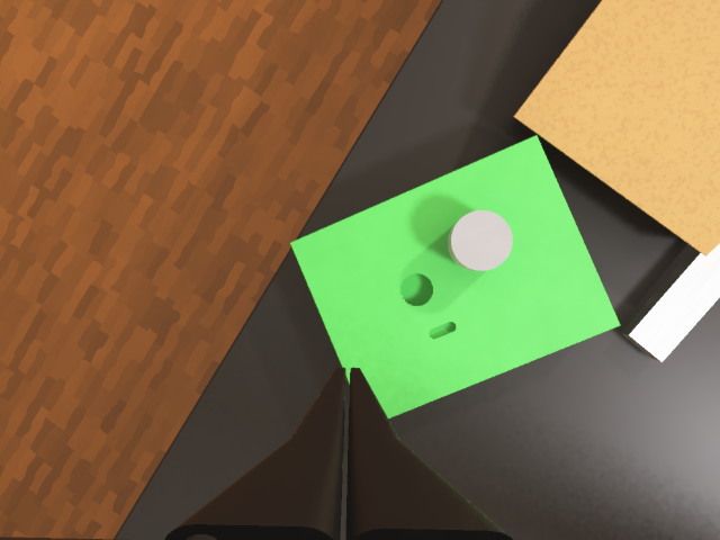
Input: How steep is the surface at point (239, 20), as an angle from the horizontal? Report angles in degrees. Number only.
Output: 0
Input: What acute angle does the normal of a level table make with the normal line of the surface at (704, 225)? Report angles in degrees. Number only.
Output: 22
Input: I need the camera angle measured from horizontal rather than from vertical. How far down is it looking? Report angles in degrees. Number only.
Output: 85
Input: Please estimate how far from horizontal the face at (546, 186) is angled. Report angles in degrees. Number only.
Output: 0
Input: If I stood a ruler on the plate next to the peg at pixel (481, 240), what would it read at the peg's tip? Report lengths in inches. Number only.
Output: 1
